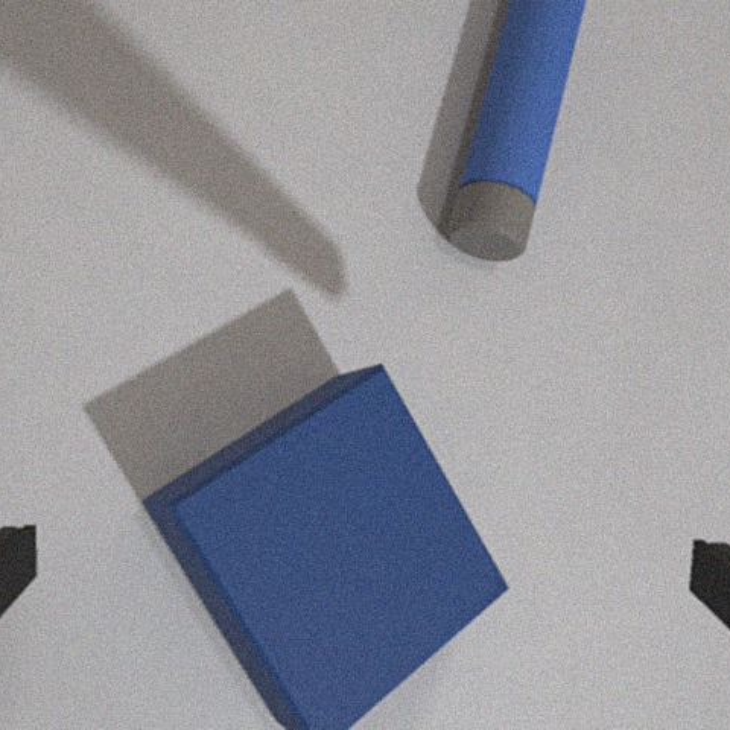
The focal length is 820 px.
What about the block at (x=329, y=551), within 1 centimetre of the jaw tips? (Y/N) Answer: N
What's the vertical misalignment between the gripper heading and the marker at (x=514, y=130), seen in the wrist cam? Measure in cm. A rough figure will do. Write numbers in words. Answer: up by seven centimetres
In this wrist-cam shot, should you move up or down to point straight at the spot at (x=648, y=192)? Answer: up
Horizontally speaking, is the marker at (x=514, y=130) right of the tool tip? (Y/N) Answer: Y
